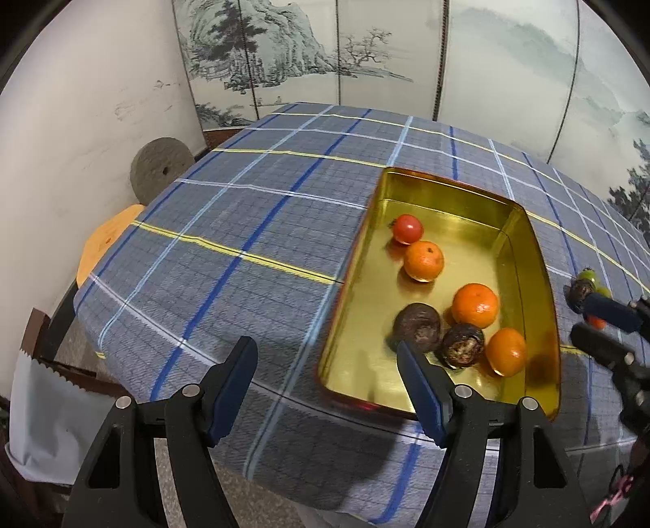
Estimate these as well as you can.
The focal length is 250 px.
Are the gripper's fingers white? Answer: No, the gripper's fingers are black and dark blue.
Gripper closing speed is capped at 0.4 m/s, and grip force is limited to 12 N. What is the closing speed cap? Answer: 0.4 m/s
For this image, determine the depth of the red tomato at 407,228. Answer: 22.4 cm
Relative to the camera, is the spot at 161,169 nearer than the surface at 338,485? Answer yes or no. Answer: no
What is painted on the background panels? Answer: They show a landscape with mountains and trees.
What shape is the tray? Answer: It is rectangular with rounded corners and raised sides.
